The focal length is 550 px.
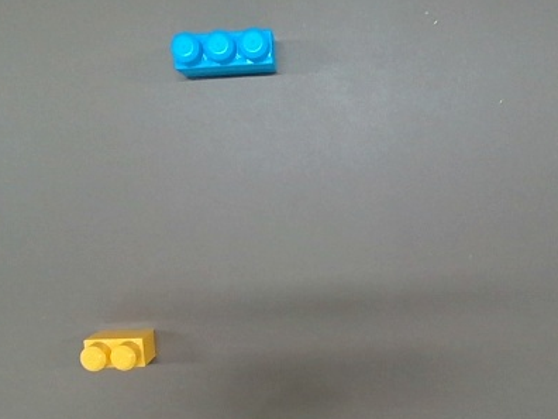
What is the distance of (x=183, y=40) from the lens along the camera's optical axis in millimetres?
520

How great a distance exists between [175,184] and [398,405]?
1.103 feet

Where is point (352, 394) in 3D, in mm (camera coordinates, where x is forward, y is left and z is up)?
(575, -80, -201)

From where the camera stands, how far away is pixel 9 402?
0.61 meters

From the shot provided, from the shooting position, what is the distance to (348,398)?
1.888ft

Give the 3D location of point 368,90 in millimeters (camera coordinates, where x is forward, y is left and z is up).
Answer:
(559, -90, 118)

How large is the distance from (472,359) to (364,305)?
5.13 inches

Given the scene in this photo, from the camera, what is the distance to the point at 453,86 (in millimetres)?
552

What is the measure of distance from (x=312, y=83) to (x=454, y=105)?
5.69 inches

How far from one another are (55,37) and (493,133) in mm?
455

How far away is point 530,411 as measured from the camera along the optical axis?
56.0 centimetres

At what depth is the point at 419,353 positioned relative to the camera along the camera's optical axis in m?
0.57

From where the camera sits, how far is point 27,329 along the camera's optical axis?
1.973 ft

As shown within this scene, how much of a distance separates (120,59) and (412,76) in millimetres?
296

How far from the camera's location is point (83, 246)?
591mm

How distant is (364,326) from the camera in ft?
1.87

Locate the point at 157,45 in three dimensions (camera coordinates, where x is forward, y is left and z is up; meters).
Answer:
(0.574, 0.123, 0.164)

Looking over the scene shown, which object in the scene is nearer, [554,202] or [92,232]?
[554,202]

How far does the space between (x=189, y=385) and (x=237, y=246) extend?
0.540 feet

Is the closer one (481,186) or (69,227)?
(481,186)
